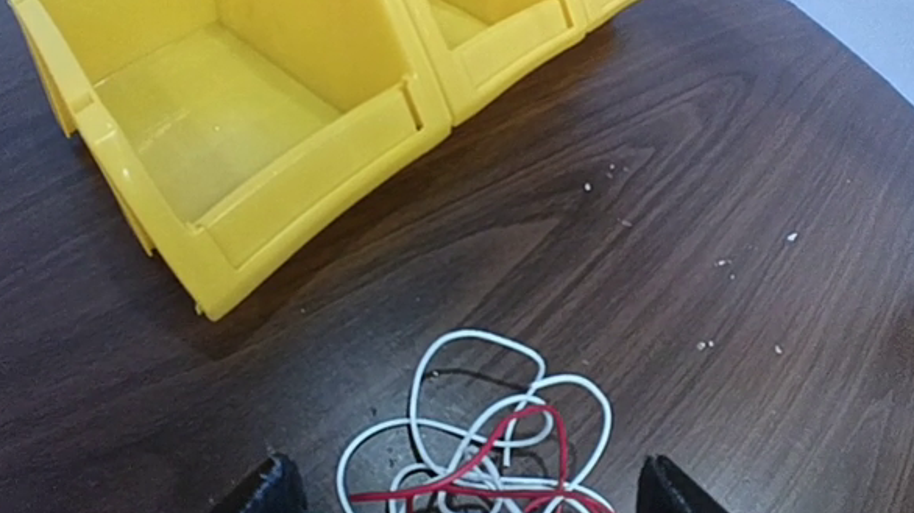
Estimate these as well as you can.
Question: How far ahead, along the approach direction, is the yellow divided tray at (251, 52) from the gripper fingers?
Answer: Roughly 206 mm.

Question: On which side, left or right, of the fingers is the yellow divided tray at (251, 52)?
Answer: Pretty sure it's left.

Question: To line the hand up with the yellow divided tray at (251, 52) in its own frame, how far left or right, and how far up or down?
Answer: Go 117 mm to the left and 61 mm up.

